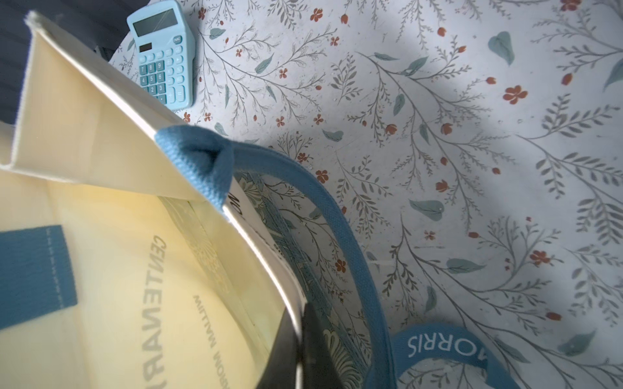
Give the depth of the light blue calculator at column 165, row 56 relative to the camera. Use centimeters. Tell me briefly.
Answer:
Depth: 35.6 cm.
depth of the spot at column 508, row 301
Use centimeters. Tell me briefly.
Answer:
Its depth is about 20.4 cm.
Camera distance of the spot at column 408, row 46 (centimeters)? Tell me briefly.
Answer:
Somewhere near 24.1 cm.
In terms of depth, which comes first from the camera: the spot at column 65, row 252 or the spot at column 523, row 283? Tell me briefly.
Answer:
the spot at column 65, row 252
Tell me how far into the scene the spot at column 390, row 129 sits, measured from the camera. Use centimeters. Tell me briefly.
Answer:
The depth is 24.7 cm.
